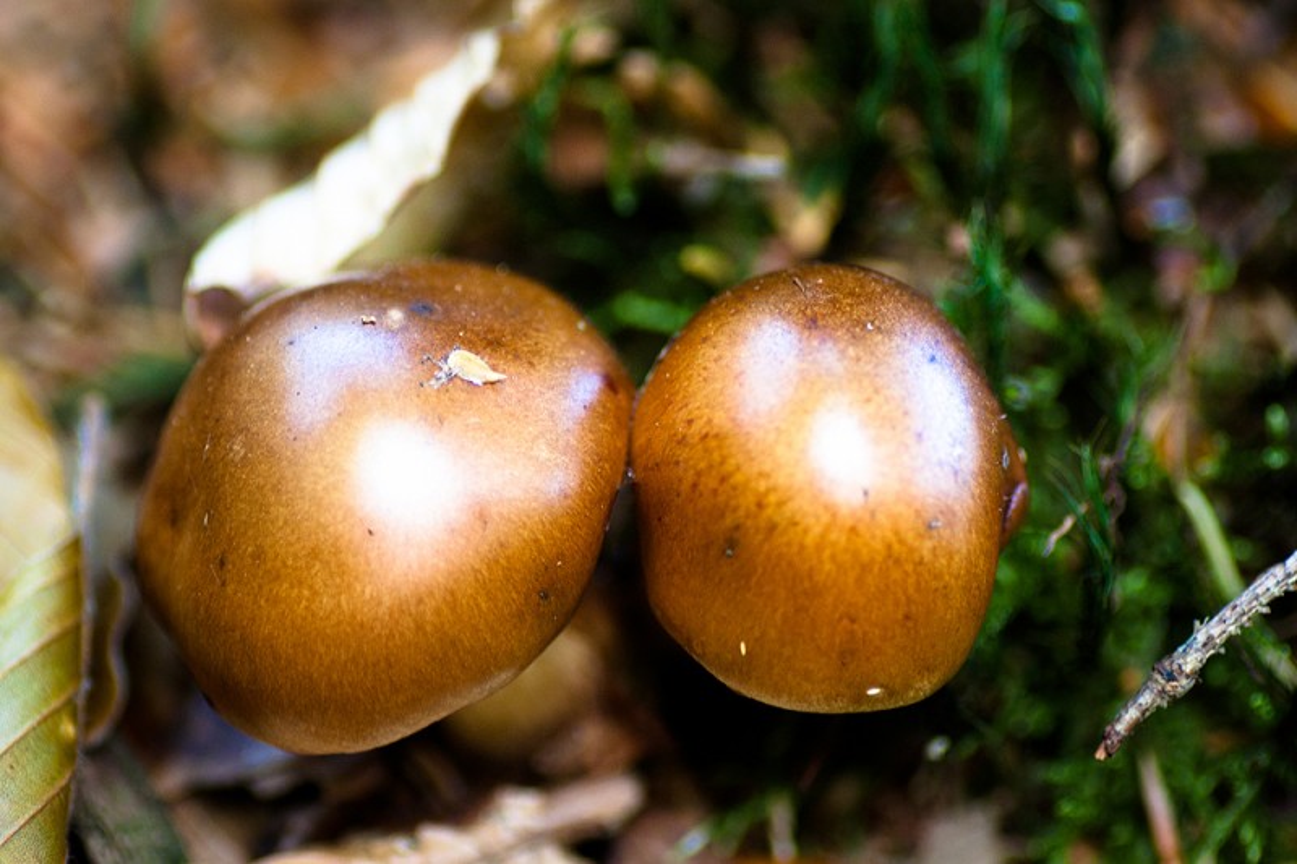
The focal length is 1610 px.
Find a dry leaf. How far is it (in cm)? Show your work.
Position in the image: (347, 187)
Edge pixels: (192, 323), (496, 57)
Span in pixels = √((496 − 192)² + (323 − 57)²) = 404 px
Real span ≈ 3.8 cm
Distance = focal length × real span / span in pixels = 1610 × 3.8 / 404 = 15.1 cm
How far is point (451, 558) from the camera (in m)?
0.120
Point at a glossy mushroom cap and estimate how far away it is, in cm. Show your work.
Position in the image: (381, 501)
Edge pixels: (201, 681), (571, 307)
Span in pixels = √((571 − 201)² + (681 − 307)²) = 526 px
Real span ≈ 4.0 cm
Distance = focal length × real span / span in pixels = 1610 × 4.0 / 526 = 12.2 cm
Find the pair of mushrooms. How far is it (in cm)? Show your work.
Position in the image: (508, 475)
Edge pixels: (145, 521), (1020, 469)
Span in pixels = √((1020 − 145)² + (521 − 469)²) = 877 px
Real span ≈ 6.7 cm
Distance = focal length × real span / span in pixels = 1610 × 6.7 / 877 = 12.3 cm
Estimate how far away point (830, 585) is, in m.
0.118
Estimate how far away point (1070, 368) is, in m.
0.161
